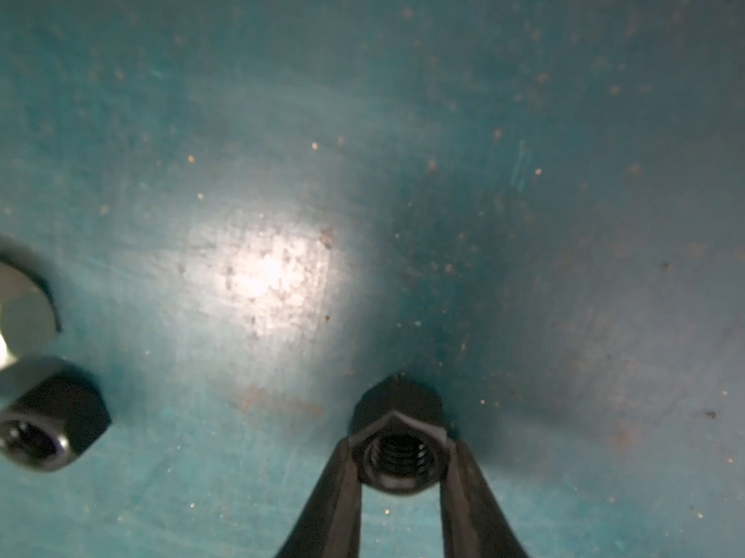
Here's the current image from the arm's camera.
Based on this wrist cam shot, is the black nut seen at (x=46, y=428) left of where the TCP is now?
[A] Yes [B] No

A

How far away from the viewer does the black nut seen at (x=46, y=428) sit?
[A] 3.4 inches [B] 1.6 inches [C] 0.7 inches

A

